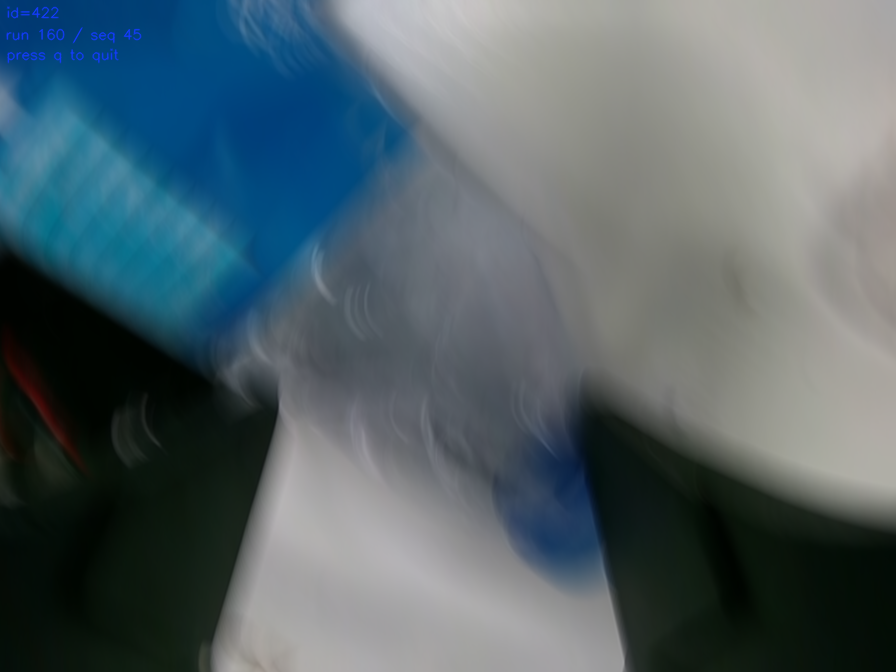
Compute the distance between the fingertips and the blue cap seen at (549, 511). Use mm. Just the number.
43
